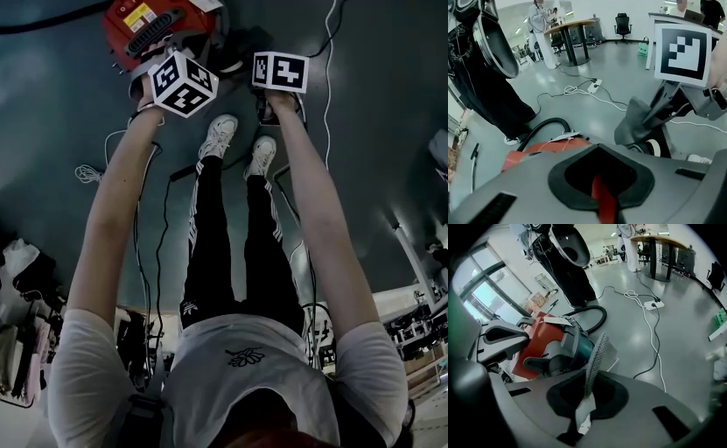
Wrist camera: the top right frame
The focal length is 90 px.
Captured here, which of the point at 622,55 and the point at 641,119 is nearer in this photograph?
the point at 641,119

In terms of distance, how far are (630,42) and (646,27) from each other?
995mm

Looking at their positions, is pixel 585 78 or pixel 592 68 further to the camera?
pixel 592 68

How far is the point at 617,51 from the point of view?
1.825 m

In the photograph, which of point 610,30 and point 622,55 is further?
point 610,30

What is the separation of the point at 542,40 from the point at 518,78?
1.505 meters

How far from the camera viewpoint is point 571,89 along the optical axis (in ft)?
3.370

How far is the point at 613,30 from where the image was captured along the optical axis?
2.712m

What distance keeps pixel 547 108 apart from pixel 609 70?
98.7cm

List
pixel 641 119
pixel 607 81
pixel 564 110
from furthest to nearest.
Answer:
pixel 607 81 > pixel 564 110 > pixel 641 119

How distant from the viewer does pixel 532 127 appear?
0.772 meters

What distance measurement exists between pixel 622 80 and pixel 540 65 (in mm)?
2843

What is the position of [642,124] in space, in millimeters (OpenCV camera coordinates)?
(127, 33, 182)

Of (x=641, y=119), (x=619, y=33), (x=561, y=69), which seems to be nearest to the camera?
(x=641, y=119)

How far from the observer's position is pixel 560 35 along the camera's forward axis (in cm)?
254.1

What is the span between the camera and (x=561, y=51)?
318.8cm

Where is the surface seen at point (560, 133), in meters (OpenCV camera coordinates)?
(-0.209, 0.166, 0.663)

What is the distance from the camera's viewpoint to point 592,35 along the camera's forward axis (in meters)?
2.841

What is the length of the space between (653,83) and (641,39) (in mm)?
3350

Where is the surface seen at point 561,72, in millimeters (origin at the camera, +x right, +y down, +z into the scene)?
(-488, -720, 1512)

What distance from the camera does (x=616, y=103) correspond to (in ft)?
2.407

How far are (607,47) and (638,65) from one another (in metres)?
1.744

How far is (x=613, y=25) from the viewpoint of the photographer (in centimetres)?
257.5
